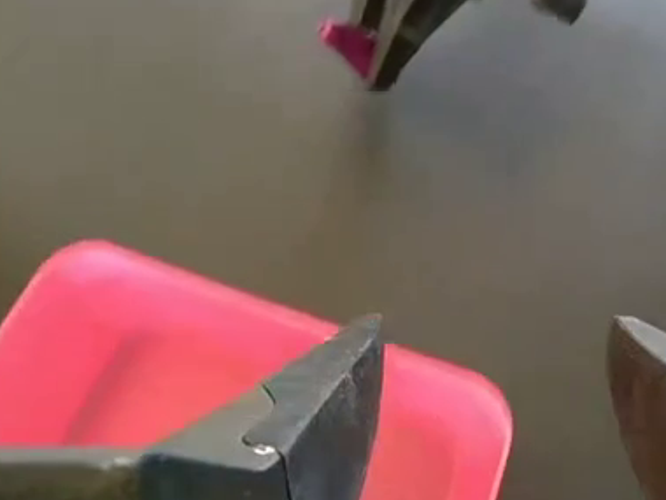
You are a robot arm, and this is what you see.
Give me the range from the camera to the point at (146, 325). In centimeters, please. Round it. About 29 centimeters
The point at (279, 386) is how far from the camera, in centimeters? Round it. About 8 centimeters
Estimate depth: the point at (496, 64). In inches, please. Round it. About 14 inches
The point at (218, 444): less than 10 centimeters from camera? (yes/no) Yes
